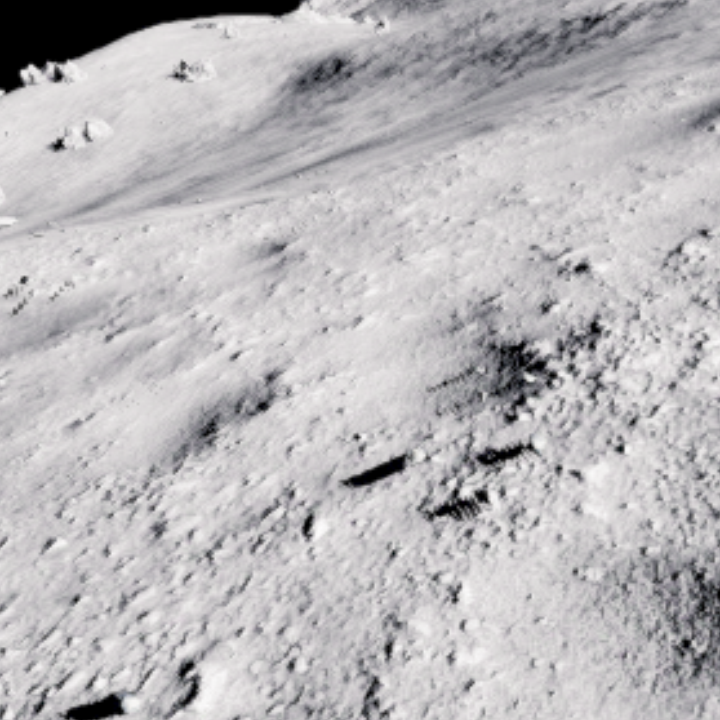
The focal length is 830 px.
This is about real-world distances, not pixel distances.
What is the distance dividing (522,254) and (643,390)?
1547 millimetres

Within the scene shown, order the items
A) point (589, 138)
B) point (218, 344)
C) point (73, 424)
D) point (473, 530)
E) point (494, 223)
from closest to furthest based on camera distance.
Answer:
point (473, 530) < point (73, 424) < point (218, 344) < point (494, 223) < point (589, 138)

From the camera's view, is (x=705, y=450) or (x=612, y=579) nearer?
(x=612, y=579)

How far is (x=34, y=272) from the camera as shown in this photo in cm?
539

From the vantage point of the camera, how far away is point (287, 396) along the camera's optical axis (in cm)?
308

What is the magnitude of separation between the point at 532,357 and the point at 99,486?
5.01 feet

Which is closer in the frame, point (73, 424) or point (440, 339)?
point (440, 339)

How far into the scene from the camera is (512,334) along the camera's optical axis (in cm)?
299

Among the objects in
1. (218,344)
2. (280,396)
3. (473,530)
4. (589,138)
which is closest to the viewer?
(473,530)

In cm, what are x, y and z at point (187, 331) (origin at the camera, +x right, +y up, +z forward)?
(-83, 11, 420)

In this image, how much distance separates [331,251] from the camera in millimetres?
4784

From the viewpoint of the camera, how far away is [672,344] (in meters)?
2.54

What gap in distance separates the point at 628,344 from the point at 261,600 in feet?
4.71

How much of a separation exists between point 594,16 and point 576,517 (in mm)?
60288

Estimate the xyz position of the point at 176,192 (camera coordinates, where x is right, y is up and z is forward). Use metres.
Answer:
(-9.66, 8.53, 47.62)

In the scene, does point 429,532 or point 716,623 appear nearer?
point 716,623

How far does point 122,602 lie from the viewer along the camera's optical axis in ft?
7.00

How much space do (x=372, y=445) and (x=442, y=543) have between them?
2.05 ft

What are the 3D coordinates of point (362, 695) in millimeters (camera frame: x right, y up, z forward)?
(5, -668, 1554)

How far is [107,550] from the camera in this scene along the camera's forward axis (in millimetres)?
2413

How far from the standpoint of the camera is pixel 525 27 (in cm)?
7151

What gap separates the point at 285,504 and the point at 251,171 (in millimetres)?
45104

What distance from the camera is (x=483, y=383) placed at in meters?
2.69
